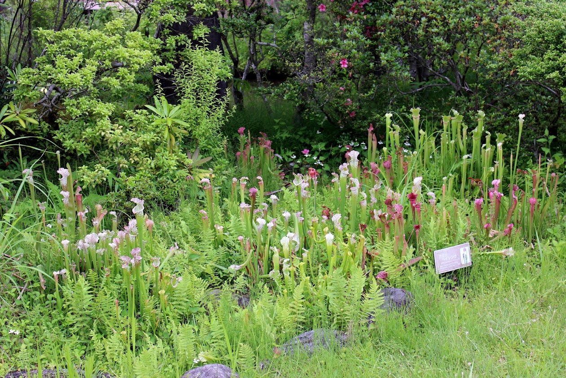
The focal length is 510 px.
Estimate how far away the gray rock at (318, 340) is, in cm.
259.8
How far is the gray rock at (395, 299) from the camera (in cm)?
288.1
